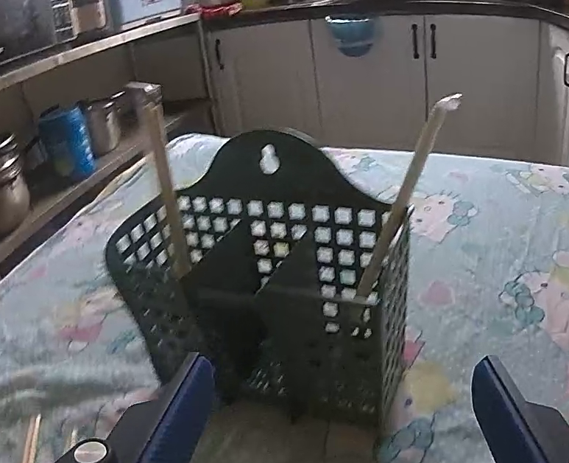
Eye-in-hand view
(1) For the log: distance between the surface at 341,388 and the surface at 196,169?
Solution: 471 millimetres.
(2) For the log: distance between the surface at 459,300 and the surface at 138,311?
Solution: 245 millimetres.
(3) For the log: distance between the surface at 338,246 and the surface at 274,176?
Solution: 59 millimetres.
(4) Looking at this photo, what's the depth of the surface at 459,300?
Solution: 343 millimetres.
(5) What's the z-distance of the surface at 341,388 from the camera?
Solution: 246 millimetres.
